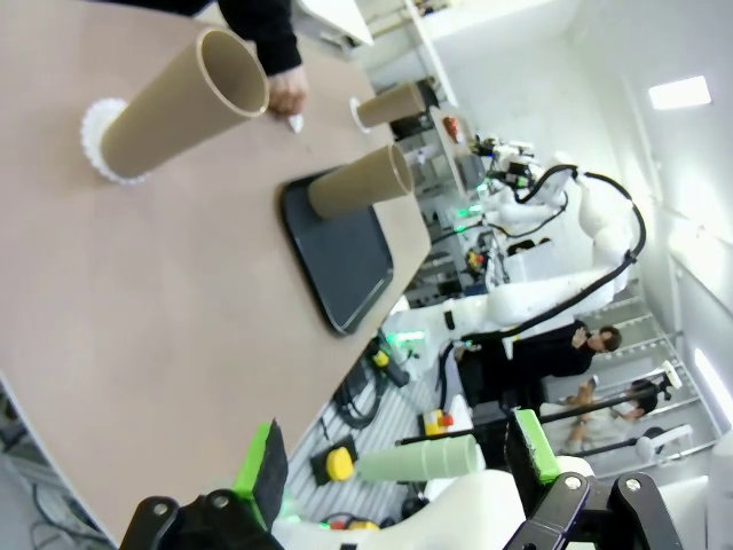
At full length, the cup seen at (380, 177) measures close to 17 centimeters.
